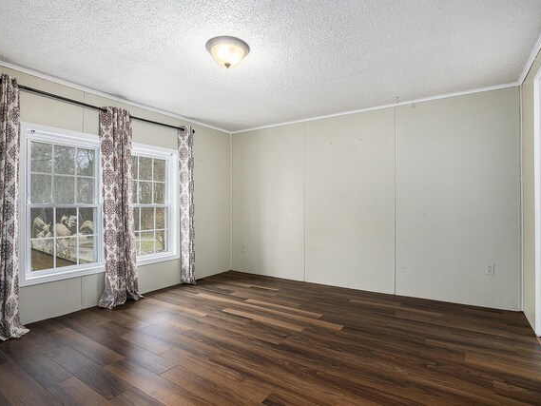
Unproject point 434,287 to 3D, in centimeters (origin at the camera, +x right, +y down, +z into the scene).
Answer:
(209, 107, 373)

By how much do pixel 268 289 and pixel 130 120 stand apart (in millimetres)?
2991

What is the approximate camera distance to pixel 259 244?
5297 mm

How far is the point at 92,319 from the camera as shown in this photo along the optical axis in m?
3.27

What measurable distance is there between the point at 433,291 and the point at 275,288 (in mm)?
2114

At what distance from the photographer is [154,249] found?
451 cm

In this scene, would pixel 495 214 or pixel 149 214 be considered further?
pixel 149 214

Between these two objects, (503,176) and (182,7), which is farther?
(503,176)

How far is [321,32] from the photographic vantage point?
7.73 ft

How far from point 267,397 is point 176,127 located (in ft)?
12.7

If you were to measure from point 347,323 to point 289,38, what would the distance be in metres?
2.74

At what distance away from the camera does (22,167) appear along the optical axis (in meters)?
3.07

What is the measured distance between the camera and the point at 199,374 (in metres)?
2.19

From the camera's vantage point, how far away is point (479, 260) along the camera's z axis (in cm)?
346

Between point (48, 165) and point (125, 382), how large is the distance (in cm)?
252

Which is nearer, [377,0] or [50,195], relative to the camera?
[377,0]

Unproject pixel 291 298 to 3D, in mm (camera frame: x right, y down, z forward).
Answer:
(281, 1259, 3945)

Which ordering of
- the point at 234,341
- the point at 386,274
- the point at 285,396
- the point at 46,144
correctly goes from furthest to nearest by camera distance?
the point at 386,274 > the point at 46,144 > the point at 234,341 > the point at 285,396

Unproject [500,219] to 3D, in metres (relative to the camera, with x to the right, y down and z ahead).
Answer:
(2.65, 0.19, 3.37)

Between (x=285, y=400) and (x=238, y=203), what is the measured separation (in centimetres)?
396

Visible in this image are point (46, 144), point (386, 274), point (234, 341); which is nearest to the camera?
point (234, 341)

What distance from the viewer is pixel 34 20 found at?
2279 millimetres

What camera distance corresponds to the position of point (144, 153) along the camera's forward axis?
4.31 m
